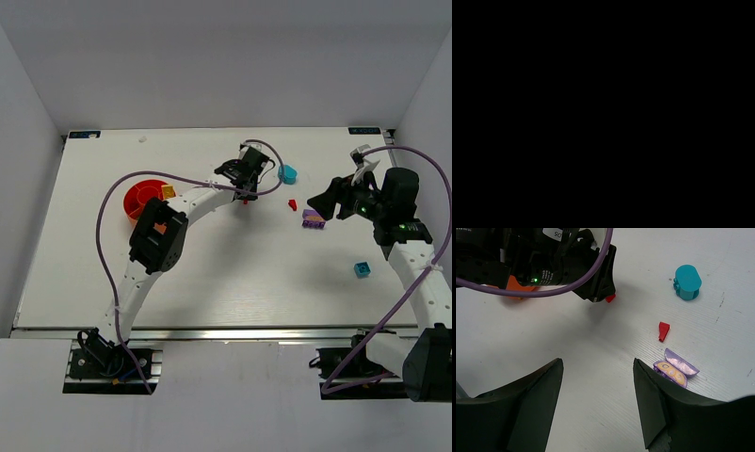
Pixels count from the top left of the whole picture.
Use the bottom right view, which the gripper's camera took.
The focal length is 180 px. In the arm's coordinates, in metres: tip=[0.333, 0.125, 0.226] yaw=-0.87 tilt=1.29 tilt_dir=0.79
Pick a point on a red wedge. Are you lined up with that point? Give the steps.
Red wedge: pixel (663, 331)
Going straight down, the gripper lands at: (634, 394)
Gap right in the image: about 0.063 m
Gap up in the image: about 0.112 m
Image right, in the arm's axes = (cos(yaw), sin(yaw)) = (cos(-0.87), sin(-0.87)) = (0.645, -0.764)
Image up, in the arm's axes = (-sin(yaw), cos(yaw)) = (0.764, 0.645)
Move = gap right * image right + gap up * image up = 0.063 * (0.645, -0.764) + 0.112 * (0.764, 0.645) = (0.126, 0.024) m
Target = tip + move = (0.333, 0.125) + (0.126, 0.024) = (0.459, 0.149) m
Distance to move = sqrt(0.126^2 + 0.024^2) = 0.128 m
Lined up (within 0.02 m)? 0.128 >= 0.02, so no
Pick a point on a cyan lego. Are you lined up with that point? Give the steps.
Cyan lego: pixel (688, 282)
Going straight down, the gripper lands at: (634, 394)
Gap right in the image: about 0.117 m
Gap up in the image: about 0.196 m
Image right, in the arm's axes = (cos(yaw), sin(yaw)) = (cos(-0.87), sin(-0.87)) = (0.645, -0.764)
Image up, in the arm's axes = (-sin(yaw), cos(yaw)) = (0.764, 0.645)
Move = gap right * image right + gap up * image up = 0.117 * (0.645, -0.764) + 0.196 * (0.764, 0.645) = (0.225, 0.037) m
Target = tip + move = (0.333, 0.125) + (0.225, 0.037) = (0.558, 0.162) m
Distance to move = sqrt(0.225^2 + 0.037^2) = 0.228 m
Lined up (within 0.02 m)? 0.228 >= 0.02, so no
